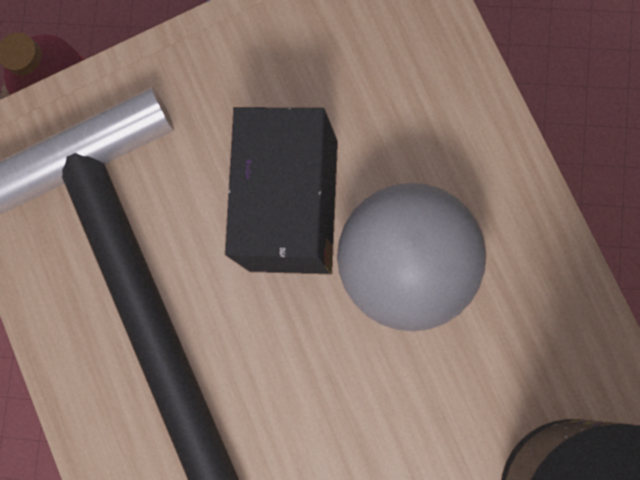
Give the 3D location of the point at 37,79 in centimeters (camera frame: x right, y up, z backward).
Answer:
(-22.1, 12.6, -80.1)

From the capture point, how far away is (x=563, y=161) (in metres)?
0.88

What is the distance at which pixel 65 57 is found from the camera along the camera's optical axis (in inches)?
32.16

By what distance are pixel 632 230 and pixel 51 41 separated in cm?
50.5

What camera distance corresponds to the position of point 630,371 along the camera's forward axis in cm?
52.9

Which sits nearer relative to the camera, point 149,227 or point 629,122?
point 149,227

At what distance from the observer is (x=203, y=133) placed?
577 millimetres

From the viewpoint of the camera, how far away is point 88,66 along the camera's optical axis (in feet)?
1.94

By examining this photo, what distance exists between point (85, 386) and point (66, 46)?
362mm

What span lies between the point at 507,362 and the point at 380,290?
9.6cm

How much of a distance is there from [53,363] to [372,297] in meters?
0.19

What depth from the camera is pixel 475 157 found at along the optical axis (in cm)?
55.6

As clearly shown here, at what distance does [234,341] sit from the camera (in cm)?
55.6

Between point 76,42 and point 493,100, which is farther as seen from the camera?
point 76,42

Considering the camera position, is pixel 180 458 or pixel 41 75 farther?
pixel 41 75

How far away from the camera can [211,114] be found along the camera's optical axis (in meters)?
0.58

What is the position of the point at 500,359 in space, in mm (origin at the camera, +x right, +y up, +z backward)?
(95, -63, -538)
